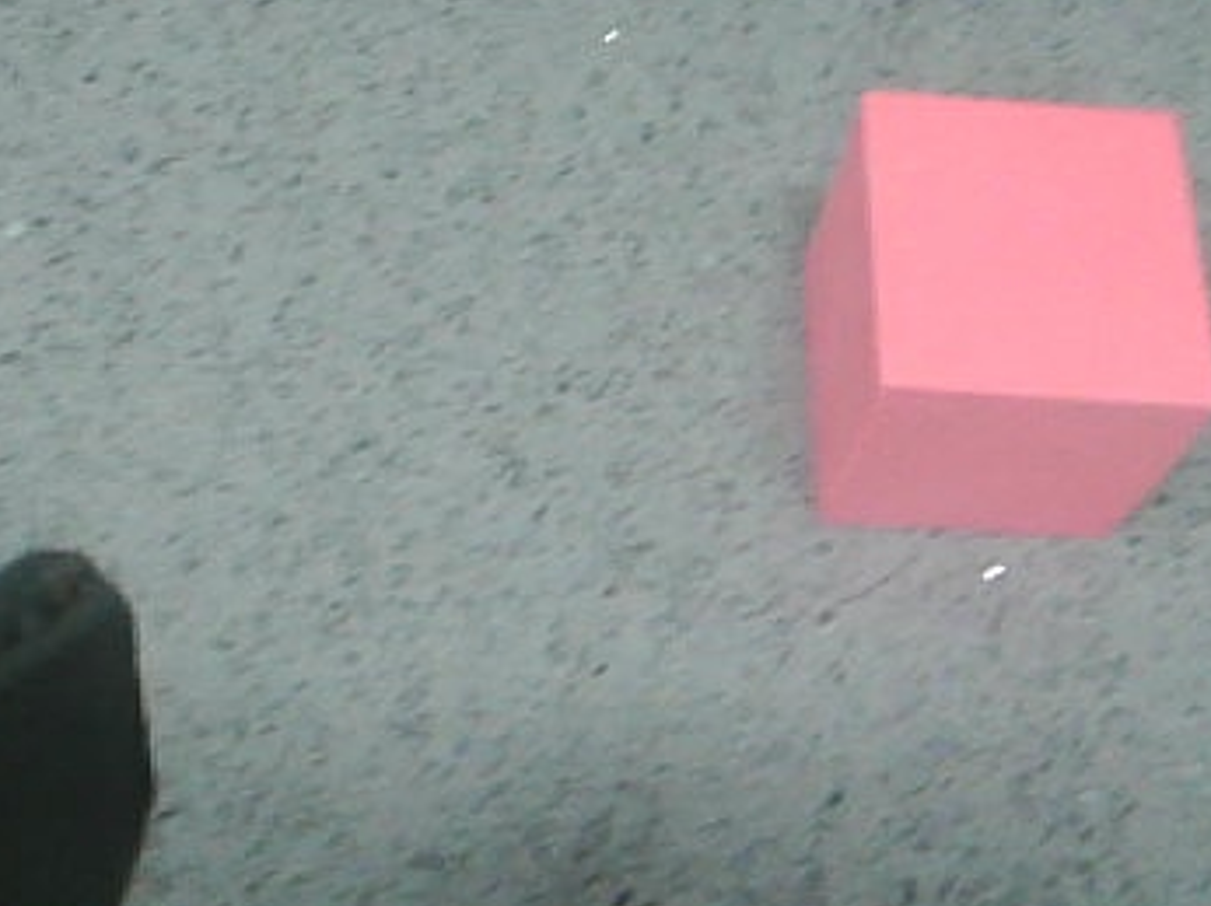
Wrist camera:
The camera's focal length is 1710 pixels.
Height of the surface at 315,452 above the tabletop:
0.00 m
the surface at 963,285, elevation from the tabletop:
0.06 m
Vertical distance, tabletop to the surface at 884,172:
0.06 m
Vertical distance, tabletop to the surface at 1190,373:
0.06 m
